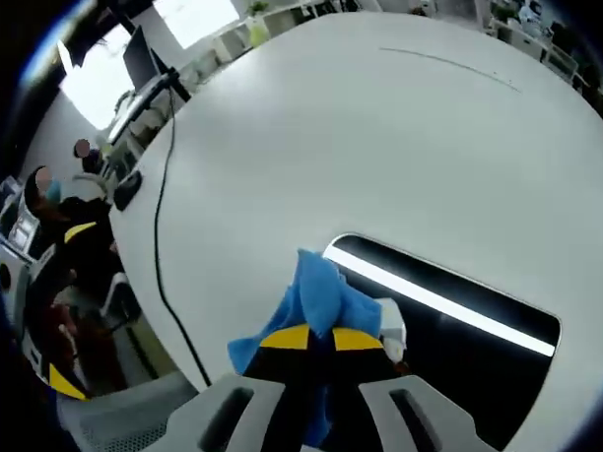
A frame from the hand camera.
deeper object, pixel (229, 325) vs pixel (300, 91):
pixel (300, 91)
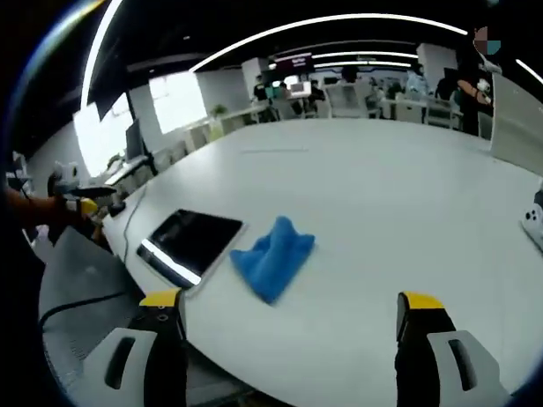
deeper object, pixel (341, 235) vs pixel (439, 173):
pixel (439, 173)
